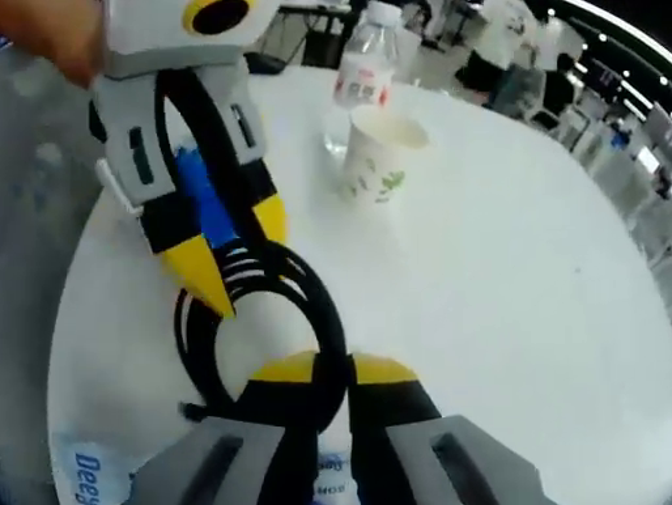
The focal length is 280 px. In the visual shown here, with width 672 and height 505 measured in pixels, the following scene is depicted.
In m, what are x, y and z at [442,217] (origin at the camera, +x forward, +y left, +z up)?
(0.280, -0.114, 0.036)

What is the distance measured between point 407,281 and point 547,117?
2937 mm

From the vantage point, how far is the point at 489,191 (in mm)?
342

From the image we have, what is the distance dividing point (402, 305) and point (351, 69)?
0.717 feet

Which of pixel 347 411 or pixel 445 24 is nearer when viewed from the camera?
pixel 347 411

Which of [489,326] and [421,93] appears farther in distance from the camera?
[421,93]

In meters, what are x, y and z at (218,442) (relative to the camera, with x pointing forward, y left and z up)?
(0.053, 0.028, -0.048)

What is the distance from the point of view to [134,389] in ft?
0.409

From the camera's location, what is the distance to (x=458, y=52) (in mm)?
3755

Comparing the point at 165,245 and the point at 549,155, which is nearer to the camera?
the point at 165,245

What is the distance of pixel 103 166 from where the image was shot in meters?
0.079

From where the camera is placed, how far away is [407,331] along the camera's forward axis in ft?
0.638

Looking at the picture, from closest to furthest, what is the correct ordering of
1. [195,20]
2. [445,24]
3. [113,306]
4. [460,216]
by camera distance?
[195,20], [113,306], [460,216], [445,24]

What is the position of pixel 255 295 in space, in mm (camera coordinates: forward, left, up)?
(187, 56, -30)

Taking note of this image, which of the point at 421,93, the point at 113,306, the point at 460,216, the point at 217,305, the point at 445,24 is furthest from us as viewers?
the point at 445,24

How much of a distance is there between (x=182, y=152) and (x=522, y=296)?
0.368m

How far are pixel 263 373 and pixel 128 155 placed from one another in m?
0.102

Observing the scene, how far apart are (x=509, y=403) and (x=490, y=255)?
15.5 cm

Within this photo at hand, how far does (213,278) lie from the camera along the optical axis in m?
0.120

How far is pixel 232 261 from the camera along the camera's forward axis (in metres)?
0.142

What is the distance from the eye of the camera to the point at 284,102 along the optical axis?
0.363m

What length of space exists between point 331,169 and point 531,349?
27.7 centimetres

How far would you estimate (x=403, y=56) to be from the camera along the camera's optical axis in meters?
1.566
